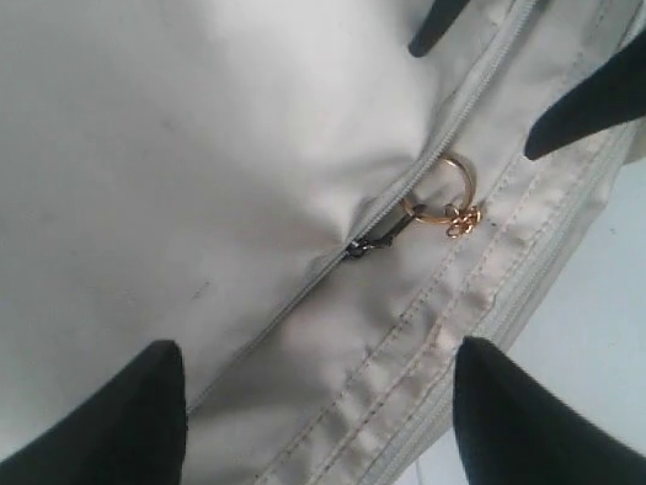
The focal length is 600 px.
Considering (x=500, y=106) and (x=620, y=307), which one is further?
(x=620, y=307)

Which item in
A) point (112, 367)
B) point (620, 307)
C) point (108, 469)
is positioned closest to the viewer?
point (108, 469)

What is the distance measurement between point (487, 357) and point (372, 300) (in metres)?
0.107

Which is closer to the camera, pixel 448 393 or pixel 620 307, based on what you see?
pixel 448 393

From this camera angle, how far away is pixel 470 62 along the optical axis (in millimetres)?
221

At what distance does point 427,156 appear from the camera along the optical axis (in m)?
0.218

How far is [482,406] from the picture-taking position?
0.338 feet

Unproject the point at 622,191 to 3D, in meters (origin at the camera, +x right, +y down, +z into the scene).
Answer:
(0.180, -0.031, 0.371)

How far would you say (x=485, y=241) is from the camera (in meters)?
0.217

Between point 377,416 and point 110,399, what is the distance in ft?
0.387

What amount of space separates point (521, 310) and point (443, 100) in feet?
0.259

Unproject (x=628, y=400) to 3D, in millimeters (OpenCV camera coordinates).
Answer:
(167, 86, 342)

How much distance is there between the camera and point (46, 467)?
0.247ft

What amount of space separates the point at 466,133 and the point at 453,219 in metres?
0.038

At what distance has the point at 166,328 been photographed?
0.196 metres

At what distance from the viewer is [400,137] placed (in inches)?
8.27

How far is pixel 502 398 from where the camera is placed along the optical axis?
94 millimetres

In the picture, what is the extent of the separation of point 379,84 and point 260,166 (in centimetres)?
5.1

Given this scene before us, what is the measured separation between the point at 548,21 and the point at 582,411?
8.43 inches

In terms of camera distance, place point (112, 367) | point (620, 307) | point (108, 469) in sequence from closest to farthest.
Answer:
point (108, 469) < point (112, 367) < point (620, 307)

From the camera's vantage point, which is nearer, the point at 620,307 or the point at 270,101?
the point at 270,101

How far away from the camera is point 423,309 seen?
0.211 meters

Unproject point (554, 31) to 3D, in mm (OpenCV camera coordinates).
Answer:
(84, -77, 223)
